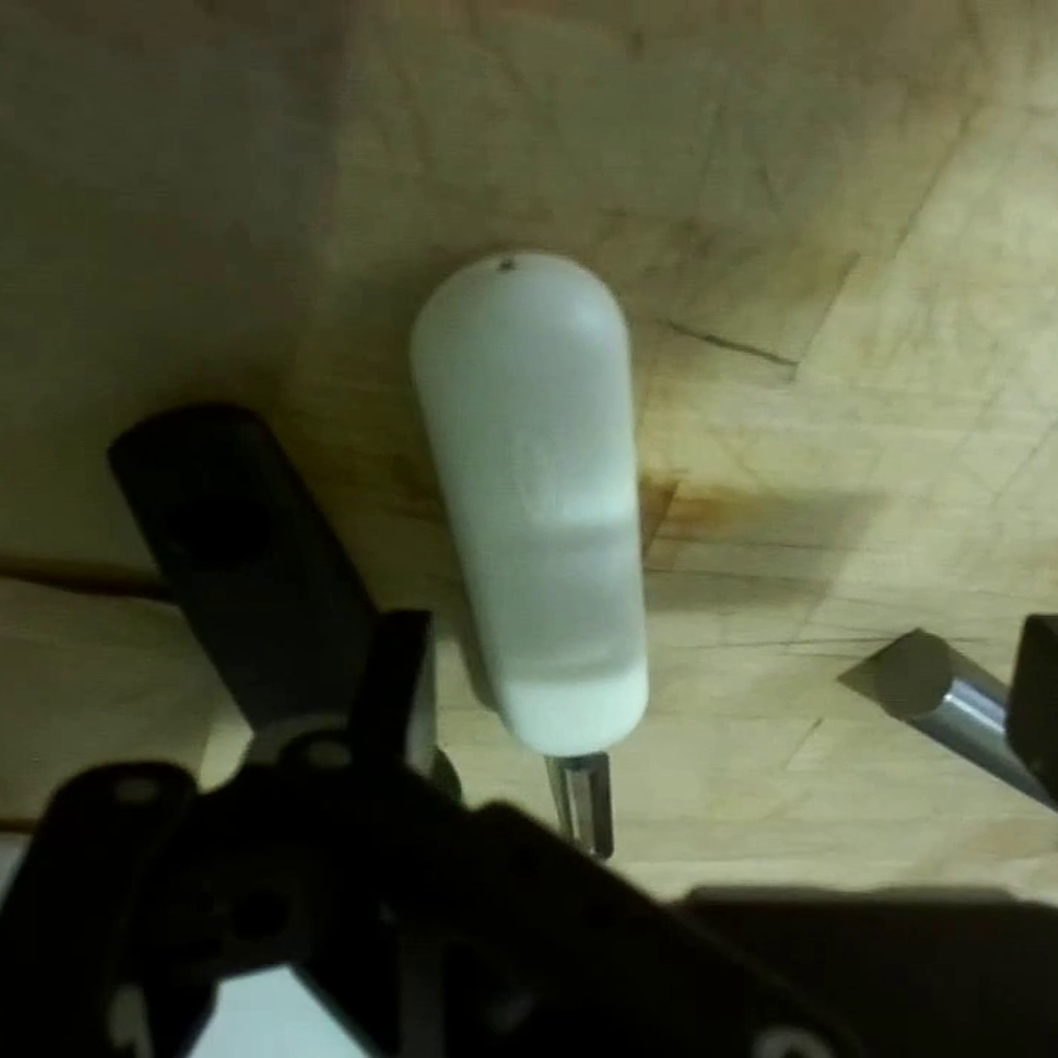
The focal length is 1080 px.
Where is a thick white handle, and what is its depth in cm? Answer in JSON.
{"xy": [517, 340], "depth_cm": 13.7}
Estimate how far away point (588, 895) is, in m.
0.087
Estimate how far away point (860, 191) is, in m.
0.143
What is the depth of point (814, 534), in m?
0.195
